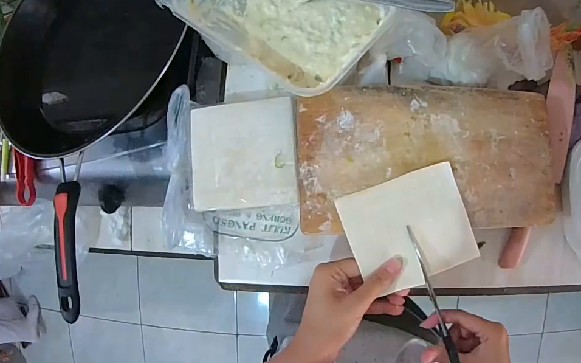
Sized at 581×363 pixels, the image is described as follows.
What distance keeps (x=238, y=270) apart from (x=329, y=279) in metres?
0.119

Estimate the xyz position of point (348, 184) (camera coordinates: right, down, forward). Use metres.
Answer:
(0.050, 0.002, 0.324)

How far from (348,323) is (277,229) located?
0.428 feet

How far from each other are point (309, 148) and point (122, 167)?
31.1 centimetres

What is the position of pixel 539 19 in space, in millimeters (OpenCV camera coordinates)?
(203, -146, 243)

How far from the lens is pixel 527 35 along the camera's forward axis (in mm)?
246

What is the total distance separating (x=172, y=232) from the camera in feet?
1.433

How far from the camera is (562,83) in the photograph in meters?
0.322

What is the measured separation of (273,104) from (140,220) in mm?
383

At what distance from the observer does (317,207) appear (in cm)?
32.6

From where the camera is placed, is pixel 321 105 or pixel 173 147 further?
pixel 173 147

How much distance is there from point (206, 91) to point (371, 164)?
0.269 m

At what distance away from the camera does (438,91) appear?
1.057 ft

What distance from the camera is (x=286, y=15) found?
0.276 m

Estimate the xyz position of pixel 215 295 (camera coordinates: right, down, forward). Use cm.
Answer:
(-28.2, 41.0, 131.3)

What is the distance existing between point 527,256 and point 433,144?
6.99 inches

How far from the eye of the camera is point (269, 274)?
38.6 cm

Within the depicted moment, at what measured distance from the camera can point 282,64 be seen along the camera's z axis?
0.274m

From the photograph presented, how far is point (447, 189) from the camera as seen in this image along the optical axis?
307mm
